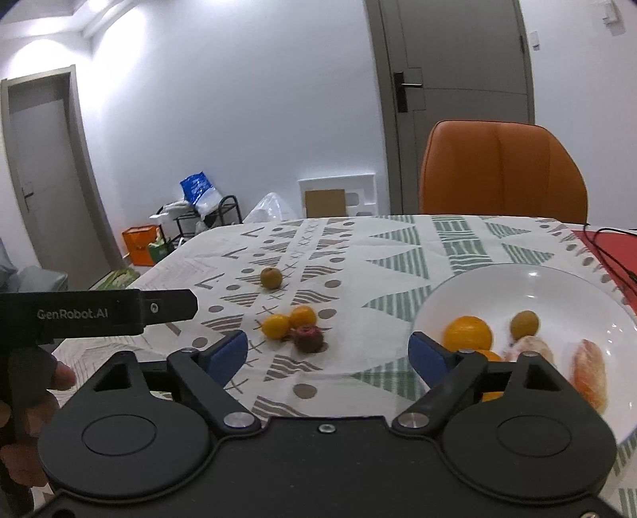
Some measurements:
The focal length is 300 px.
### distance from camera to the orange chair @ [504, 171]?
Approx. 63.5 cm

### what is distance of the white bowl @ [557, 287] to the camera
Approx. 21.7 cm

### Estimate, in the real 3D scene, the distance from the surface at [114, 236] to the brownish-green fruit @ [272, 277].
Approx. 266.7 cm

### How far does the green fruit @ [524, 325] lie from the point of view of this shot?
Approx. 19.7 cm

